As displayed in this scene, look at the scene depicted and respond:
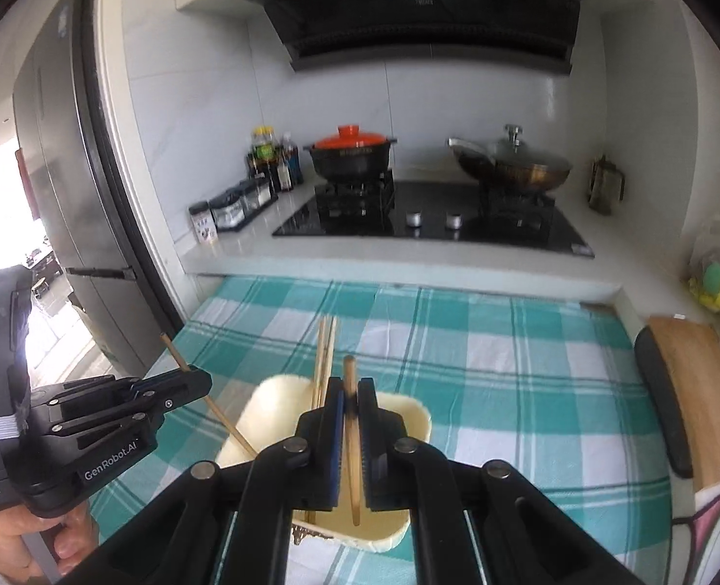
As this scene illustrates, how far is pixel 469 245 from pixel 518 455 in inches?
16.22

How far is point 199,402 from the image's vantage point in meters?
0.392

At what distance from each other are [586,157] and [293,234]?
101.2 centimetres

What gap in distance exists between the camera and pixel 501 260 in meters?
0.523

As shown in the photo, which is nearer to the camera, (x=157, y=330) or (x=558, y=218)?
(x=558, y=218)

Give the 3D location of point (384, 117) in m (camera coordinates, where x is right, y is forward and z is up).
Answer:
(0.086, 0.892, 0.597)

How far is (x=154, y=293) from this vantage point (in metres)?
0.697

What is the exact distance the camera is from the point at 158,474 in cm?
28.6

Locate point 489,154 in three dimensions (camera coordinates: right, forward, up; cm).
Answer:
(27.1, 53.7, 28.9)

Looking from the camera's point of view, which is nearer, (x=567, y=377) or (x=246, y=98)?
(x=567, y=377)

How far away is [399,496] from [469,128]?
1043mm

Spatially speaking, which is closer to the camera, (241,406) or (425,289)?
(241,406)

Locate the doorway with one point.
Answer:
[38, 272]

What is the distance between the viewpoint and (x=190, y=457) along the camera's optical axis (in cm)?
31.4

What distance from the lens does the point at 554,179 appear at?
54.7 cm

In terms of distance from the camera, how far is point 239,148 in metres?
0.876

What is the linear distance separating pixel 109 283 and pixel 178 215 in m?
0.464

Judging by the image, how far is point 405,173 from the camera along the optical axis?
981 mm
